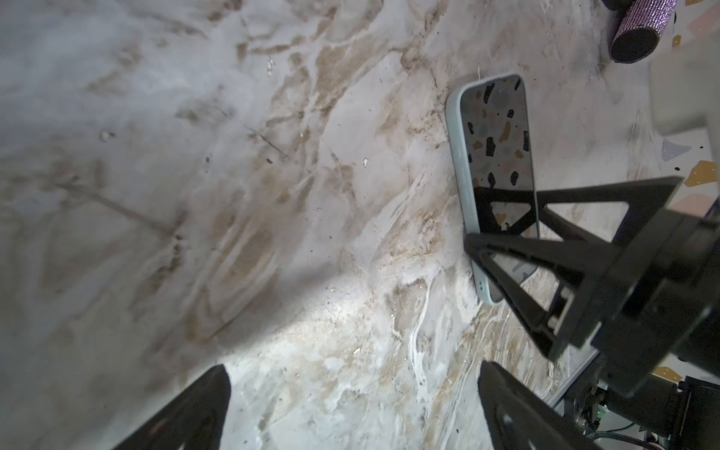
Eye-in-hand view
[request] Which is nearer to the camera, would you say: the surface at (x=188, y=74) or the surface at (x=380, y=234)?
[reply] surface at (x=188, y=74)
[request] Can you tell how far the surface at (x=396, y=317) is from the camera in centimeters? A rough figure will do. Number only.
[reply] 16
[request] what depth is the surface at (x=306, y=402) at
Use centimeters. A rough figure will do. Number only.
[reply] 13
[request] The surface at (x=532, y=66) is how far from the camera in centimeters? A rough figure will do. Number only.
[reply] 21
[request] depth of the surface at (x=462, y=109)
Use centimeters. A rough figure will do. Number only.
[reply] 16
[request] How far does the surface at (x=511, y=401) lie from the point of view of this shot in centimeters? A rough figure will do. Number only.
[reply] 7
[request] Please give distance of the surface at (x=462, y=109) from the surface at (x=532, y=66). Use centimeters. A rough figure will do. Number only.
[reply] 11
